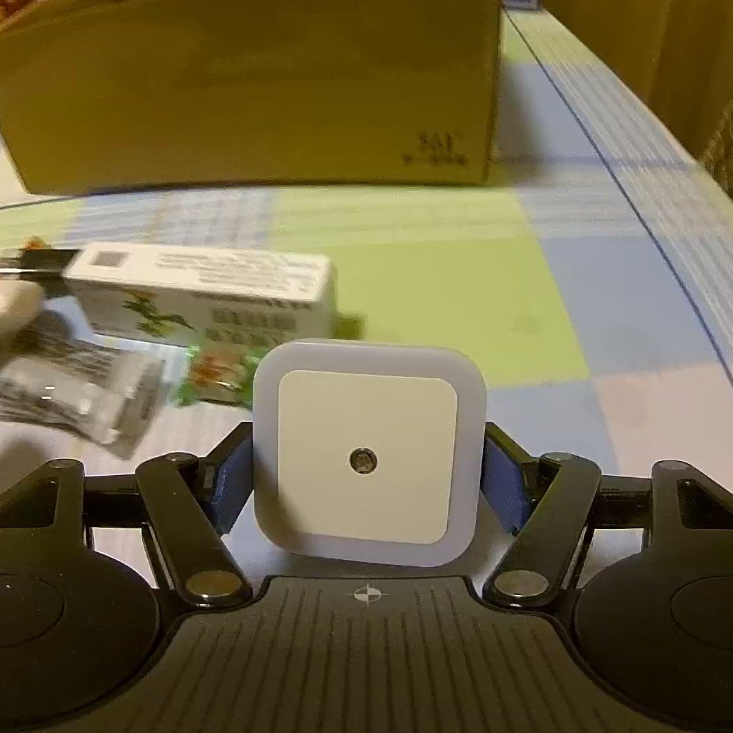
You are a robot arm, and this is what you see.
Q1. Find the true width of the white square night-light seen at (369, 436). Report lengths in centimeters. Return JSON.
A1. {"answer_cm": 5.5}

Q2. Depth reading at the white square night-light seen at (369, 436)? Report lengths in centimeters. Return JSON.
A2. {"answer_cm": 12.2}

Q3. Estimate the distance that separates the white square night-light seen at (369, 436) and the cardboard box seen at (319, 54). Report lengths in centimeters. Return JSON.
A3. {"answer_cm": 20.6}

